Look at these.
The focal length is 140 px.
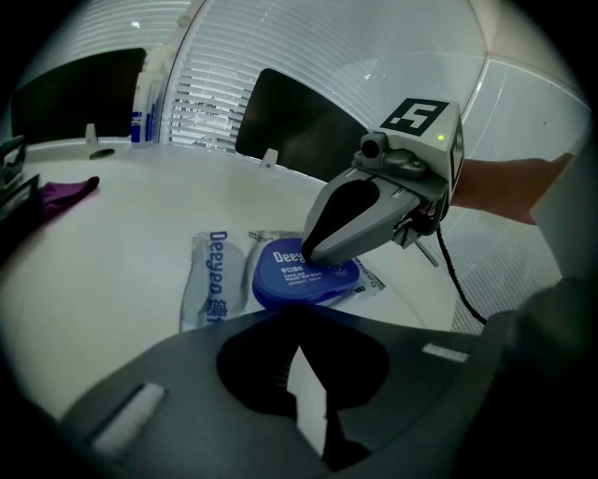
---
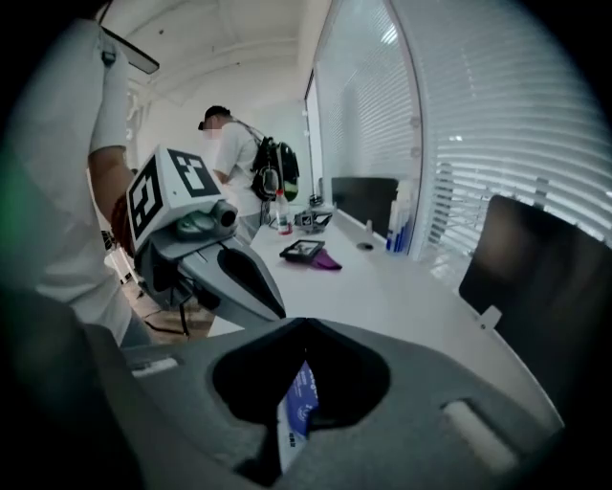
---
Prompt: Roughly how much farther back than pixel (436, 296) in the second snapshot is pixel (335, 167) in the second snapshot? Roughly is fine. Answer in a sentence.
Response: Pixel (335, 167) in the second snapshot sits deeper in the scene than pixel (436, 296) in the second snapshot, by 841 mm.

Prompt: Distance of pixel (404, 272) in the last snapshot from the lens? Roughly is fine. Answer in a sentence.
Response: The camera is separated from pixel (404, 272) in the last snapshot by 380 mm.

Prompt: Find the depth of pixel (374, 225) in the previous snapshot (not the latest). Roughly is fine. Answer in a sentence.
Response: Along the camera's viewing axis, pixel (374, 225) in the previous snapshot (not the latest) is 93 mm out.

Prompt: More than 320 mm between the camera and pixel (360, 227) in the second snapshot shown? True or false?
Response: true

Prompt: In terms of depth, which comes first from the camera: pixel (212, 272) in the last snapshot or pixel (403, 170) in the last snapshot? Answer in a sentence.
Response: Of pixel (212, 272) in the last snapshot and pixel (403, 170) in the last snapshot, the lower depth value goes to pixel (212, 272) in the last snapshot.

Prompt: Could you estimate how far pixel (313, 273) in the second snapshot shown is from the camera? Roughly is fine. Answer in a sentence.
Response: As far as I can tell, pixel (313, 273) in the second snapshot shown is 419 mm from the camera.

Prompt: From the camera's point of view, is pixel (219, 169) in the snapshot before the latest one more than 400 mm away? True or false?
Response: false

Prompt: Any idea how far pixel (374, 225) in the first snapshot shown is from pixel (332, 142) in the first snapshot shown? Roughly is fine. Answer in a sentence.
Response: In the real scene, pixel (374, 225) in the first snapshot shown and pixel (332, 142) in the first snapshot shown are separated by 431 mm, point to point.

